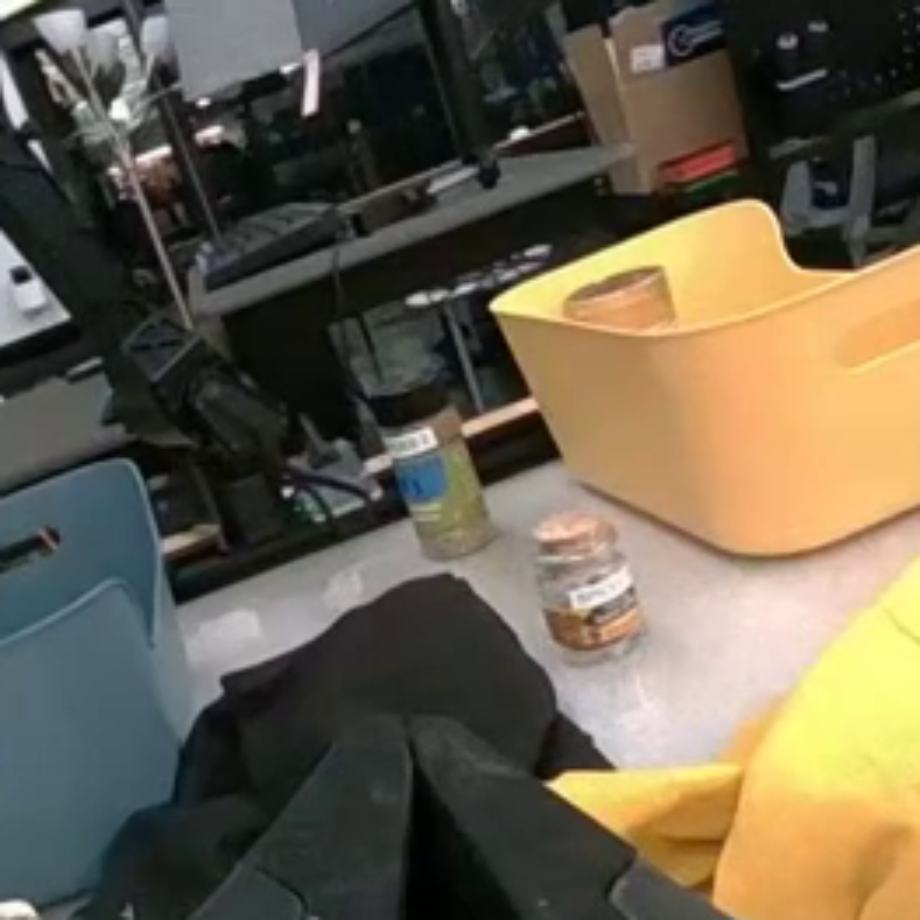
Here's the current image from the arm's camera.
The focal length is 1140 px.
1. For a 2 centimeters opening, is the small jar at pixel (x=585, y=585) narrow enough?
Nope.
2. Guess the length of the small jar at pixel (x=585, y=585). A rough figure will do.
7 centimeters.
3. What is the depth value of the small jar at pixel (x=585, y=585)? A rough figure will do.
49 centimeters.
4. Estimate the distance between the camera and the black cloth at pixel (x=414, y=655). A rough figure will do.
45 centimeters.
